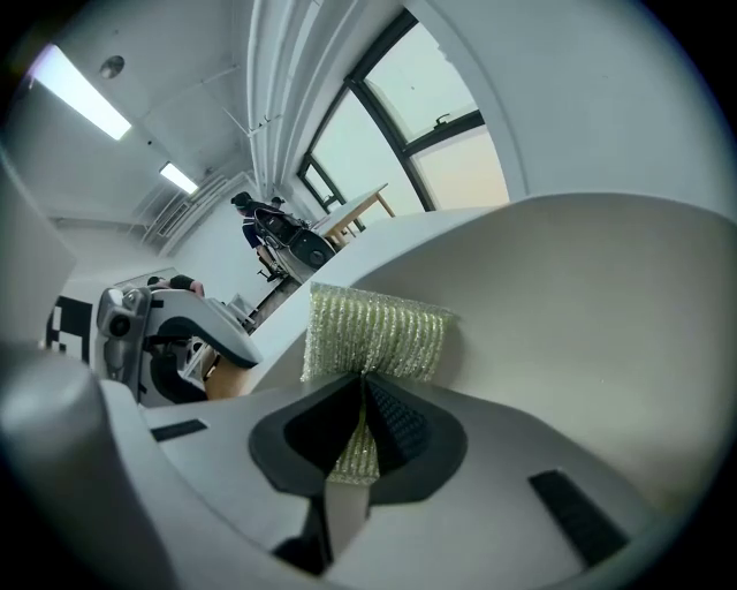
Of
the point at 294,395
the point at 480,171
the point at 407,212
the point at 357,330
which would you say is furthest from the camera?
the point at 407,212

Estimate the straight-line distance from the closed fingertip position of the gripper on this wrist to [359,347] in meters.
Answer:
0.017

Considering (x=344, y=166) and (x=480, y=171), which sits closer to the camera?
(x=480, y=171)

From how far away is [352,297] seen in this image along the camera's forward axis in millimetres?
120

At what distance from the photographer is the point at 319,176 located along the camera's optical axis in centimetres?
268.4

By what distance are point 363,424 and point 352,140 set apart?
2.360m

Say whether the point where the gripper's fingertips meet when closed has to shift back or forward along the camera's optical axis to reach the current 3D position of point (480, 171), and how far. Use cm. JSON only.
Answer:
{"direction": "forward", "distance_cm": 92.4}

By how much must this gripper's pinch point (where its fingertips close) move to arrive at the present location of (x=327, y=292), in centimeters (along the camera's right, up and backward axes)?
(-2.0, 5.1, -1.4)

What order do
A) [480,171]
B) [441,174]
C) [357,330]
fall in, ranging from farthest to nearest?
[441,174] > [480,171] > [357,330]

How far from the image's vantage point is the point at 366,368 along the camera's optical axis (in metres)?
0.113

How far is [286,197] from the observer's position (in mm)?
3757

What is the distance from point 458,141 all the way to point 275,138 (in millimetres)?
2126

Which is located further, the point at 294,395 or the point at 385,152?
the point at 385,152

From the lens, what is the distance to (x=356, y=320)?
0.117 m

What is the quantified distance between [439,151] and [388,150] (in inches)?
21.72

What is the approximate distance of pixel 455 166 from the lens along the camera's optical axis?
1153 millimetres

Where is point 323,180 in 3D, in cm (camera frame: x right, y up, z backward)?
(-72.3, 183.8, -261.4)

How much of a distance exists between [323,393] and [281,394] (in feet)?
0.067

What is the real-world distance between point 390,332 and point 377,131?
1.990 meters

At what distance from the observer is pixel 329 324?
117mm

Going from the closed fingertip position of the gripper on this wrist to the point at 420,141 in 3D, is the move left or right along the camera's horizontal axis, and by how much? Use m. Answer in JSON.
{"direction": "right", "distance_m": 0.458}

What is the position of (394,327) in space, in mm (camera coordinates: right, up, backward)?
(19, -26, -116)

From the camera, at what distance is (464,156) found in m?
1.027

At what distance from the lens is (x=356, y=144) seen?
1.654 m

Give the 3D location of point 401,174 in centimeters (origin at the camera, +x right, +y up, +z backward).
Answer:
(36.6, 119.3, -160.1)

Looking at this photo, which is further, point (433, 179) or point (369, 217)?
point (369, 217)

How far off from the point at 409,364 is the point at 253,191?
16.340ft
